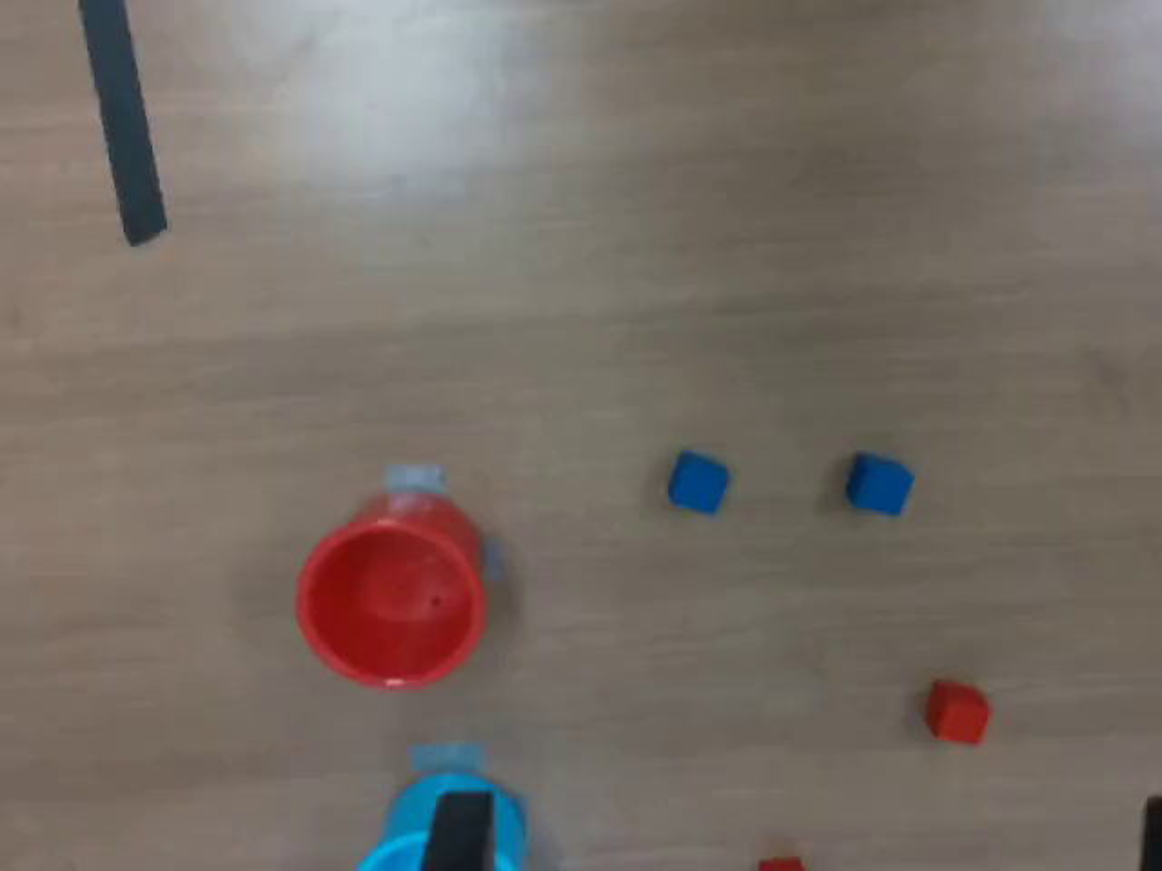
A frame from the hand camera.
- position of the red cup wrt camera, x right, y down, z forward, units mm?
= (-108, 86, 633)
